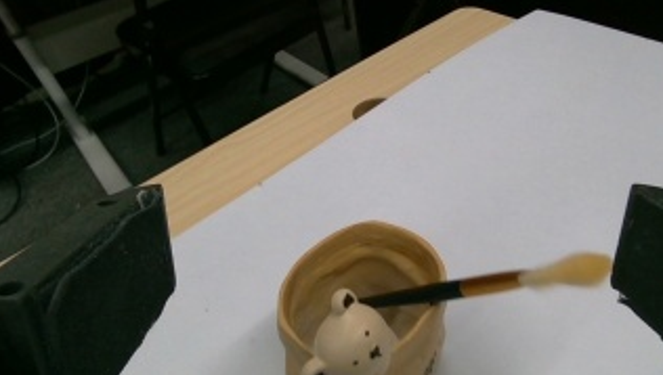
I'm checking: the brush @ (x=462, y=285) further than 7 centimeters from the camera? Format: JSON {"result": true}
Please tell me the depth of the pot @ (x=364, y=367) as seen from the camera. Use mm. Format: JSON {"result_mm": 154}
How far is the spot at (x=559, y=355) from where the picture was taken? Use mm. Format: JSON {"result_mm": 237}
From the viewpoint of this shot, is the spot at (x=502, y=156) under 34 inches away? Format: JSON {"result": true}
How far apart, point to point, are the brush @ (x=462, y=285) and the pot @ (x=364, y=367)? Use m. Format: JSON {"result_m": 0.051}
